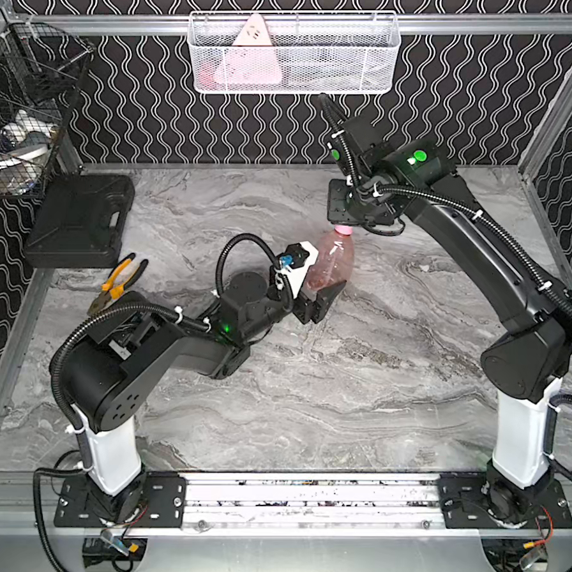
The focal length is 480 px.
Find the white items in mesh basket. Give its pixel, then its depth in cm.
(17, 167), 75.2 cm
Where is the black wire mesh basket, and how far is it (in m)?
(1, 138), 0.860 m
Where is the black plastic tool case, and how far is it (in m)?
(77, 219), 1.058 m
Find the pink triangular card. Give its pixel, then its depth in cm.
(252, 59), 89.9 cm
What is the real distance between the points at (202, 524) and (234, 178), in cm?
74.0
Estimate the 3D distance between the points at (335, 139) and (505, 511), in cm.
57.8
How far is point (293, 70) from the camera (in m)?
0.977
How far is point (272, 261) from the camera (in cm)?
73.3
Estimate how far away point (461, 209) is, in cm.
52.8
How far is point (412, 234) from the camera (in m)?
1.096
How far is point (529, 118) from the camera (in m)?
1.155
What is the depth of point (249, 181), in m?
1.203
